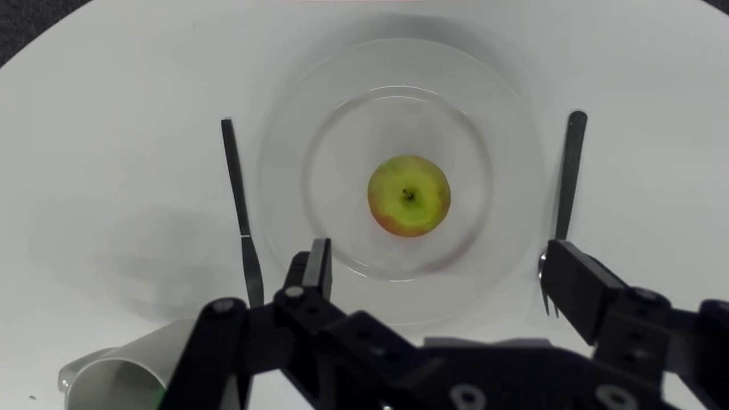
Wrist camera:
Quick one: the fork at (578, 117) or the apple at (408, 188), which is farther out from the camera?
the fork

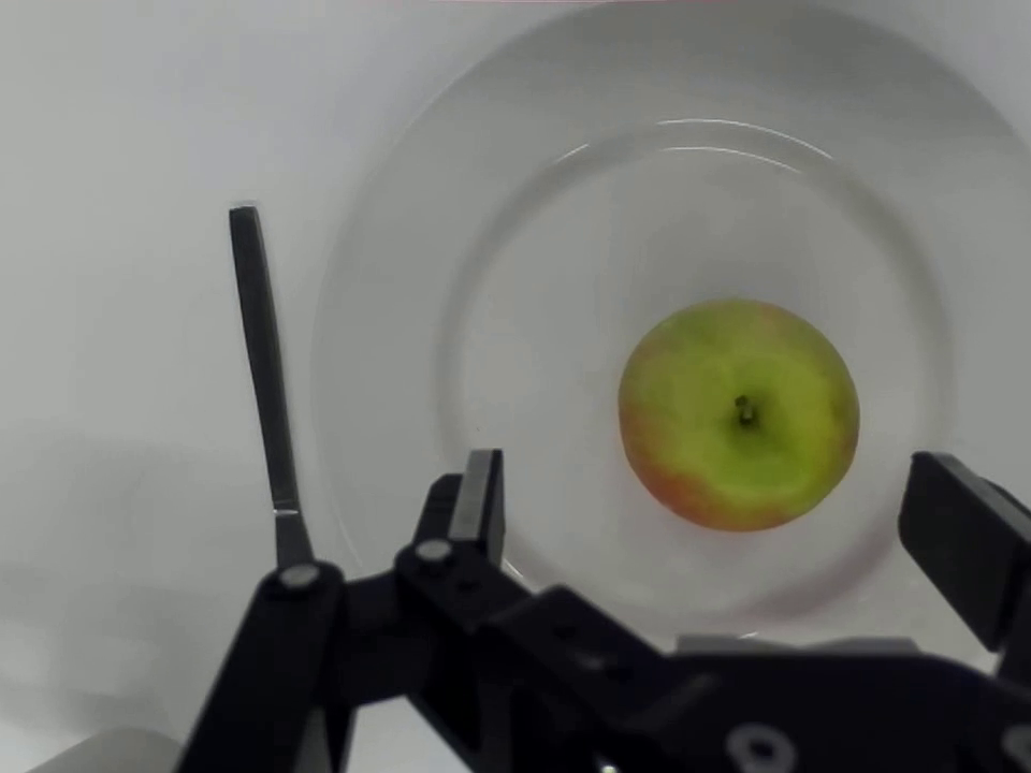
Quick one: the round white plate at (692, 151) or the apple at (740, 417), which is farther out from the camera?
the round white plate

